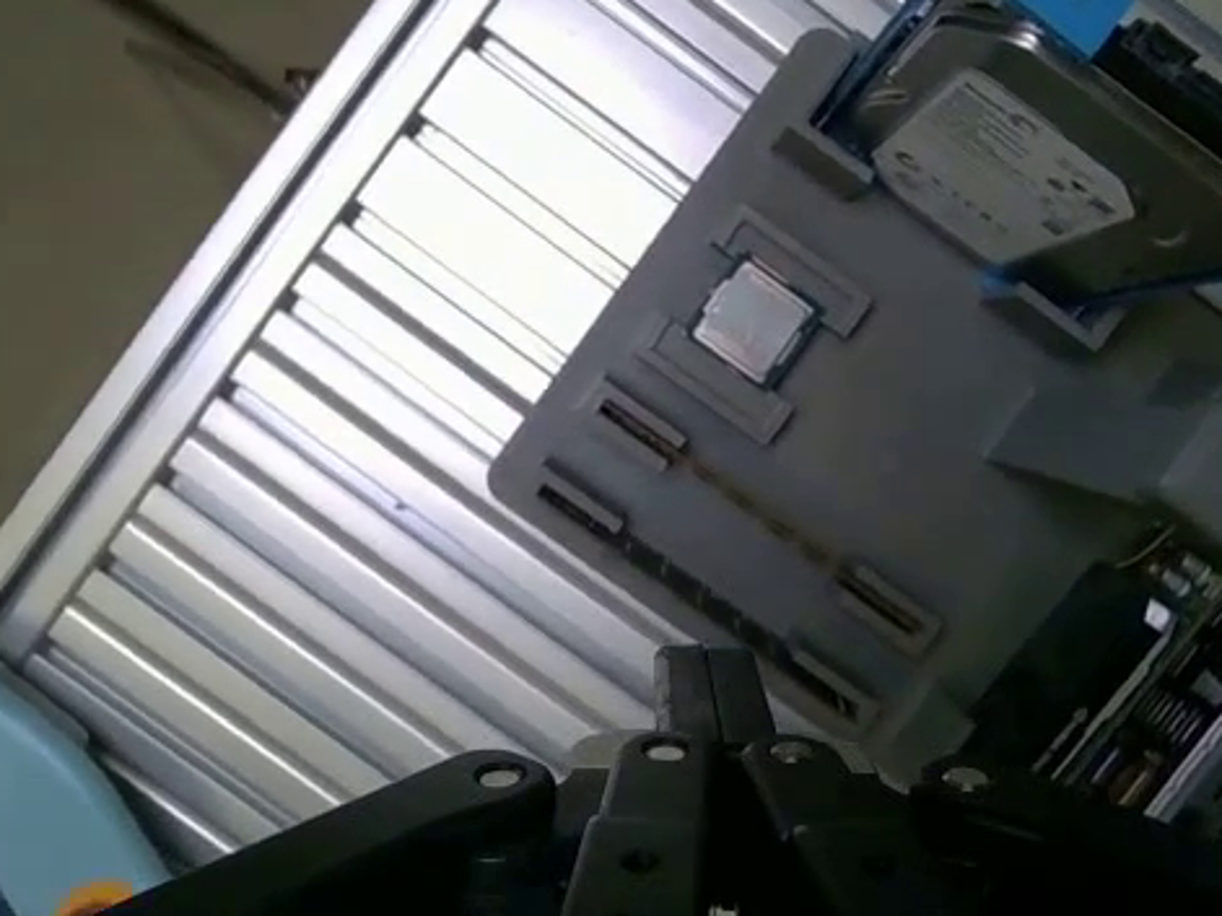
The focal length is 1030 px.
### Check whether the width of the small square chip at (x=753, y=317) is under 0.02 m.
no

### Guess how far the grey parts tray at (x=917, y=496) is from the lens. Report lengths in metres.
I'd say 0.371 m.

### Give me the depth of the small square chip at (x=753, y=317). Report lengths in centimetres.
About 35.7 cm from the camera.

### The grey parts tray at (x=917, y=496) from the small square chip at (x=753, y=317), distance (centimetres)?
Around 8.9 cm.

